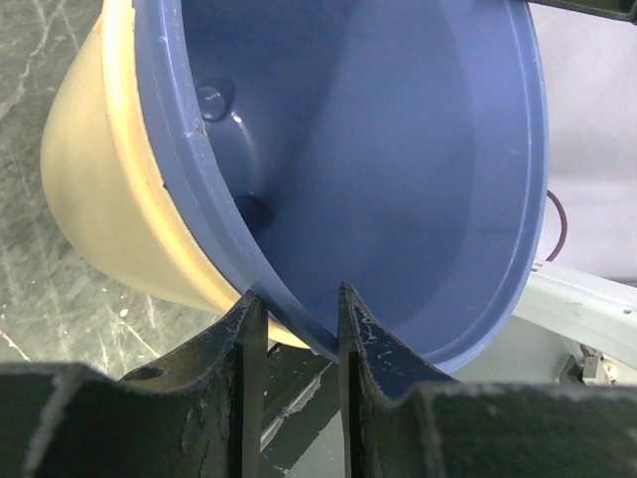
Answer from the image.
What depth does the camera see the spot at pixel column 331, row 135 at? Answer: 29.3 cm
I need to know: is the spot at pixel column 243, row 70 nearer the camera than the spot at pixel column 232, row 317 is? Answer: no
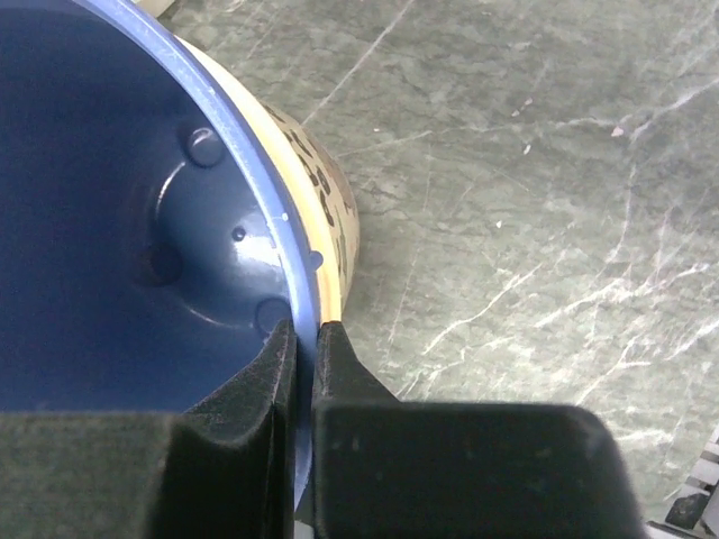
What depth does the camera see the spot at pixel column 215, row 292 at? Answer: 32.2 cm
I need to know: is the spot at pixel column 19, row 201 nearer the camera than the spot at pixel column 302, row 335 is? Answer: no
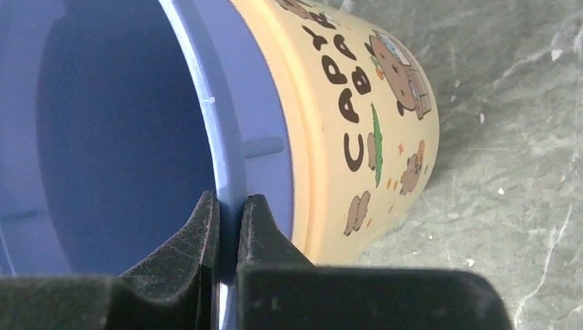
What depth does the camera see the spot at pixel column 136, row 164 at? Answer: 32.2 cm
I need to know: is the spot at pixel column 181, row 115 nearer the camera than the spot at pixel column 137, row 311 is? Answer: no
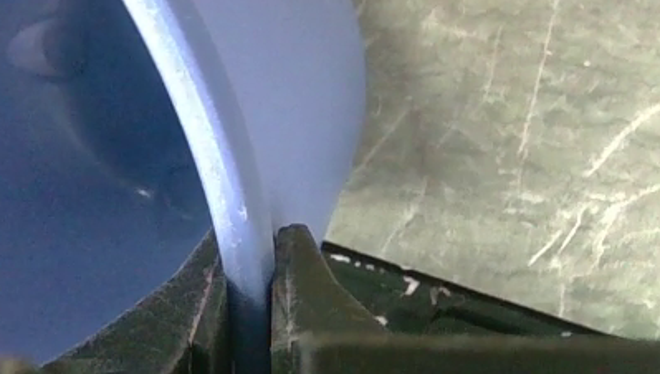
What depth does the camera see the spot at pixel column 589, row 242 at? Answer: 37.0 cm
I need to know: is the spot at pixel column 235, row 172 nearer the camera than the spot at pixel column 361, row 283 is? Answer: yes
